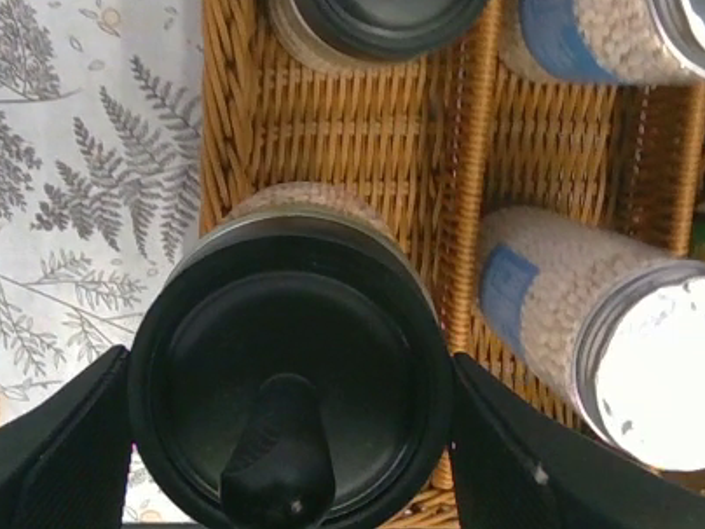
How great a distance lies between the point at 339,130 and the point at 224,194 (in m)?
0.076

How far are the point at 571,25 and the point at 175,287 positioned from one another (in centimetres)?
17.7

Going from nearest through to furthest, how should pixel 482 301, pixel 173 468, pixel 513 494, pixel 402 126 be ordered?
pixel 513 494 < pixel 173 468 < pixel 482 301 < pixel 402 126

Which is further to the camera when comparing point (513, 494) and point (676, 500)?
point (513, 494)

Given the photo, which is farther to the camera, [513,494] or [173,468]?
[173,468]

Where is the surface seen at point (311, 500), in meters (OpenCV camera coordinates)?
(-0.006, 0.032, 0.101)

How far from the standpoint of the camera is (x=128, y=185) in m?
0.334

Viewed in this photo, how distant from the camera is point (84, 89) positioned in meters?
0.323

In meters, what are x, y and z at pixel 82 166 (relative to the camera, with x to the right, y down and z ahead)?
(-0.122, -0.044, 0.330)

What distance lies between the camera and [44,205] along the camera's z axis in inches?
13.03

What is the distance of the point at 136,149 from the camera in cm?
33.1

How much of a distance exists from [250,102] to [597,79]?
0.135 m

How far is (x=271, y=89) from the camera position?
327 millimetres

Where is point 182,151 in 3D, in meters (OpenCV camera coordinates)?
(-0.077, -0.051, 0.334)

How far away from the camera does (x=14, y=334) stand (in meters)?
0.341

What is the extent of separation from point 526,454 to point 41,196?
289mm

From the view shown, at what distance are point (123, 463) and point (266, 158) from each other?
218mm

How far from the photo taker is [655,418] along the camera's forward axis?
0.211 m

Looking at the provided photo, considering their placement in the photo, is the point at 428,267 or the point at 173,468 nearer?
the point at 173,468

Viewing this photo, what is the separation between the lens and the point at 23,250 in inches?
13.14

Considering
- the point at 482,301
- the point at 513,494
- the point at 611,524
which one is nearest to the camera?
the point at 611,524

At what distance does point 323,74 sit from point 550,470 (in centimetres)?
26.0

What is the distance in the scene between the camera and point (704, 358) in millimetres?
209
